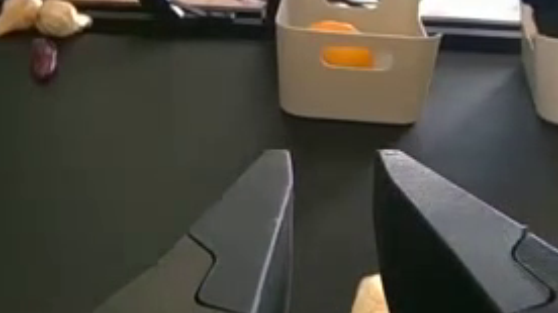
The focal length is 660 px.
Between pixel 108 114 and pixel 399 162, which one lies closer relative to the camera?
pixel 399 162

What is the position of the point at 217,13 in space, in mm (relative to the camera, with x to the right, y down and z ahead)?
(-75, -174, 785)

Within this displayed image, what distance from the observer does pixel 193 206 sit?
1.433 ft

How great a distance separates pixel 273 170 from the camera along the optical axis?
0.096 meters

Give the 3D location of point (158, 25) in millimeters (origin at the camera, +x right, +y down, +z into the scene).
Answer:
(-143, -156, 770)

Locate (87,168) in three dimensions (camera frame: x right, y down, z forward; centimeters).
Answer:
(-13.7, 0.8, 47.6)

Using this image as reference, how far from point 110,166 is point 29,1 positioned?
13.88 inches

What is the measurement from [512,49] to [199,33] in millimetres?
367

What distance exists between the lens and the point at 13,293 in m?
0.356

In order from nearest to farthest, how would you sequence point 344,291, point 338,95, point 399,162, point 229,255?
point 229,255 → point 399,162 → point 344,291 → point 338,95

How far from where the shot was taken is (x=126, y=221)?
0.418 metres

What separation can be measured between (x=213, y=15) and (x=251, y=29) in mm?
58

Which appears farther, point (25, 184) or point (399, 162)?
point (25, 184)

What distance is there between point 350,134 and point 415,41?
0.093 metres

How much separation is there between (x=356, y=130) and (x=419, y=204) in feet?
1.533

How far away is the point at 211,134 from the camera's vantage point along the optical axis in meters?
0.534

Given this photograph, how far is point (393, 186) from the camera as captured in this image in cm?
9.2

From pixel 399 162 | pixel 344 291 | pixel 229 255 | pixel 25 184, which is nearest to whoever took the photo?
pixel 229 255

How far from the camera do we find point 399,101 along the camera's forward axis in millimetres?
559

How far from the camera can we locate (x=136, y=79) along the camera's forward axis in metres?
0.635

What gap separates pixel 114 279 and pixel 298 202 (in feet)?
0.437

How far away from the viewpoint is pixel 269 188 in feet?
0.293

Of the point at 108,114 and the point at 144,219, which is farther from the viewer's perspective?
the point at 108,114
